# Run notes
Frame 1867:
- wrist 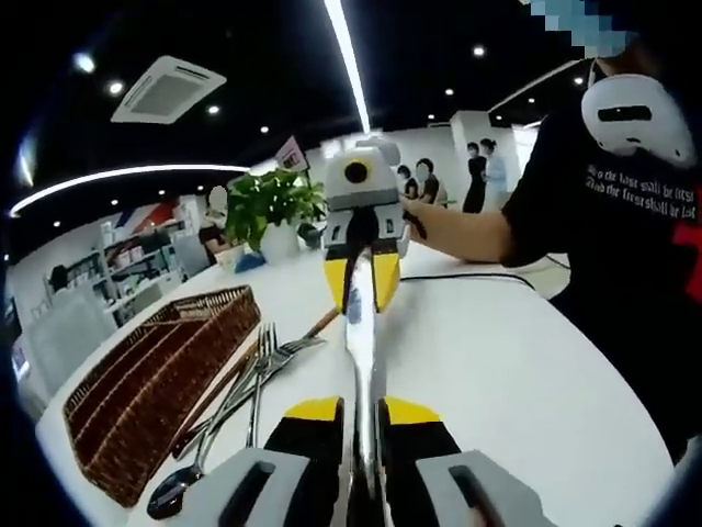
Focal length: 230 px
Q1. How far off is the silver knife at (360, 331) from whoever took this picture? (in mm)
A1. 141 mm

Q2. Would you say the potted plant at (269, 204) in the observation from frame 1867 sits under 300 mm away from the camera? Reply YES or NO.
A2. NO

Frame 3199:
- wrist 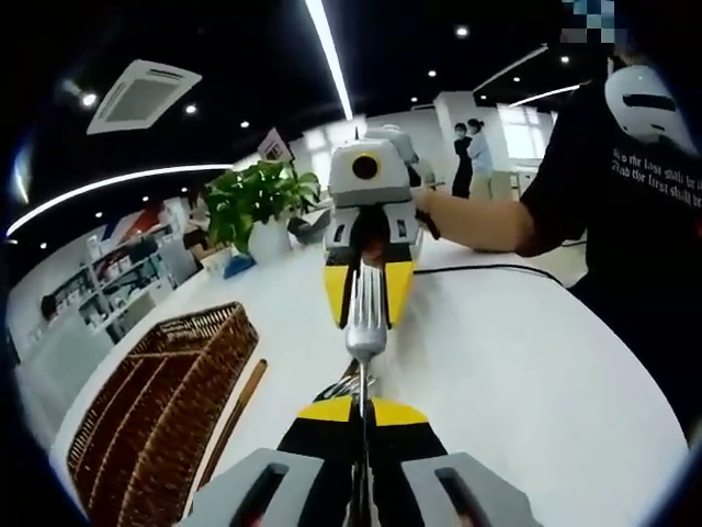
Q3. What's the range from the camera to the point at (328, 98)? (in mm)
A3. 3025 mm

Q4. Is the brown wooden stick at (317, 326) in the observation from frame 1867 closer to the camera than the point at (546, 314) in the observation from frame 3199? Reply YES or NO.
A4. NO

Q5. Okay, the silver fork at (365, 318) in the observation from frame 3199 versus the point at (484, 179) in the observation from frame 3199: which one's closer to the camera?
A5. the silver fork at (365, 318) in the observation from frame 3199

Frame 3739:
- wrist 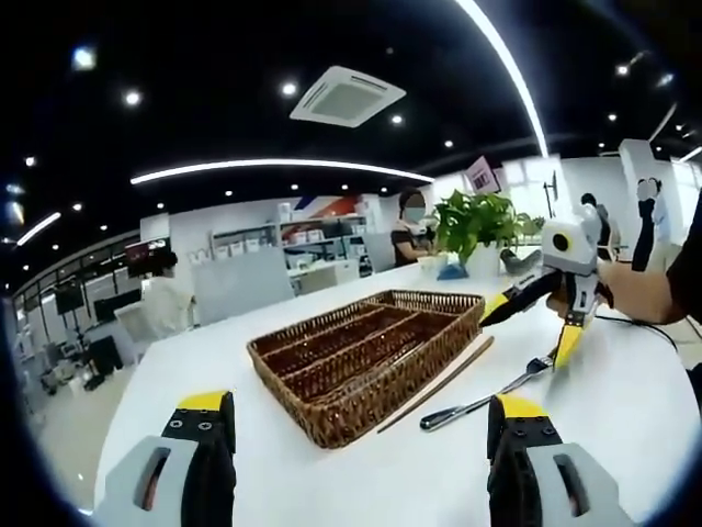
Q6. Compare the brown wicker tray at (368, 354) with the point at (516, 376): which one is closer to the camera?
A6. the point at (516, 376)

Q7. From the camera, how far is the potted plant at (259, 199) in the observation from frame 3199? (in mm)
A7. 541 mm

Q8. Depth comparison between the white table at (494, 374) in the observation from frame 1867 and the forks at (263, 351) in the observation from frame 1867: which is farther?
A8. the forks

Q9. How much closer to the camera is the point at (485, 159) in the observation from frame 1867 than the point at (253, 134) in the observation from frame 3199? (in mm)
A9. 903 mm

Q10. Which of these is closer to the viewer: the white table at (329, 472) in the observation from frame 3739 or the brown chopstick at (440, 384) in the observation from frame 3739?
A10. the white table

